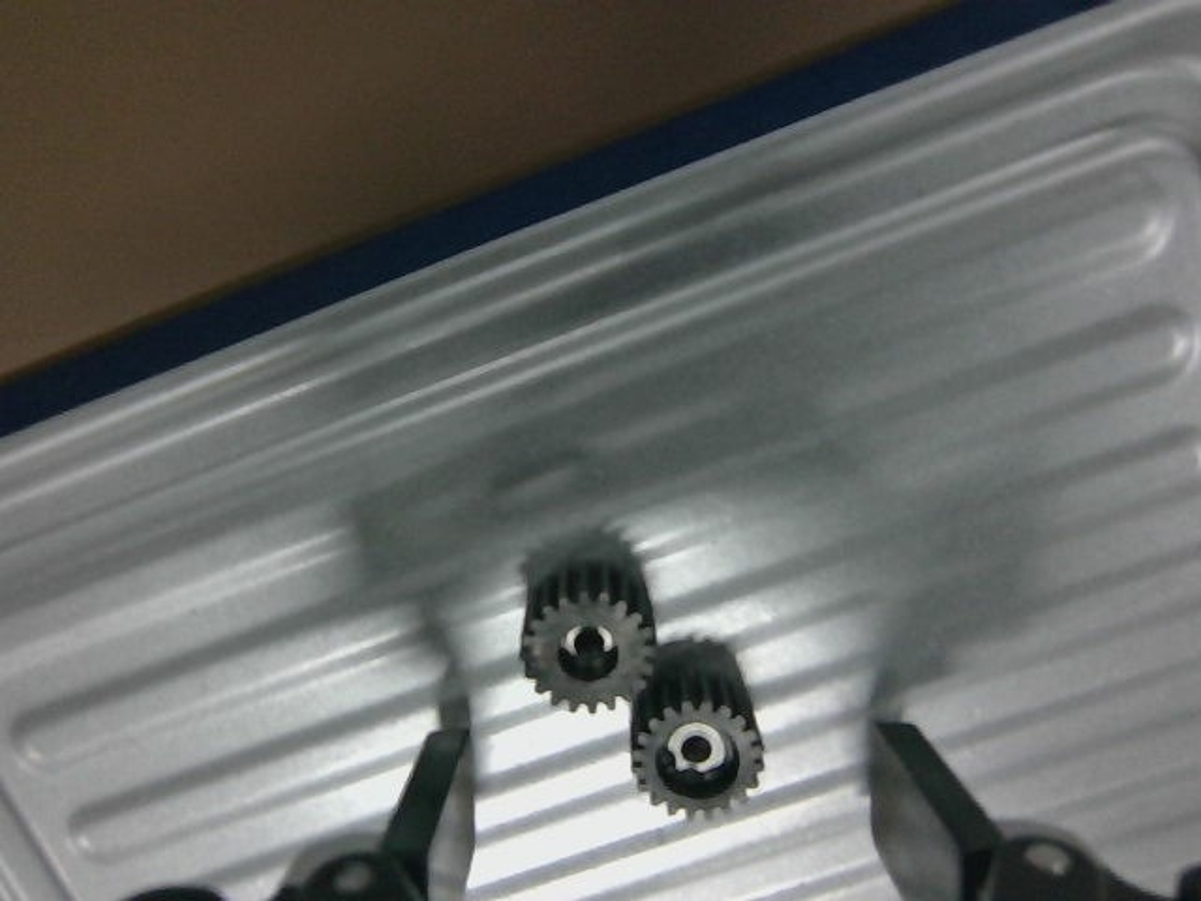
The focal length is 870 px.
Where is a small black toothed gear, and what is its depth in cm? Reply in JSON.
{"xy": [695, 731], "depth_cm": 14.3}
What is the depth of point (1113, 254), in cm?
13.2
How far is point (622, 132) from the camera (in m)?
0.130
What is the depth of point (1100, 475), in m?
0.140
